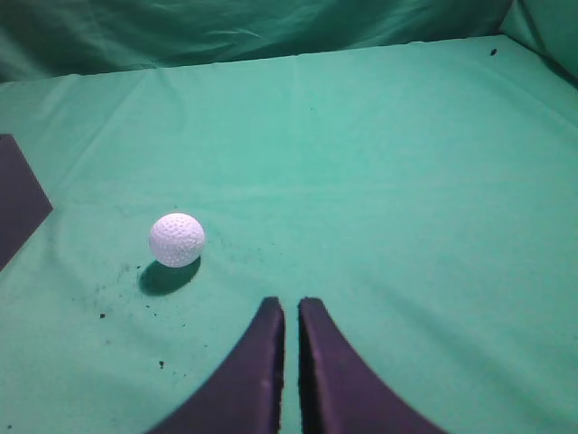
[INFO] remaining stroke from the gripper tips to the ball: 6.7 inches
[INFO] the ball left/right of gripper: left
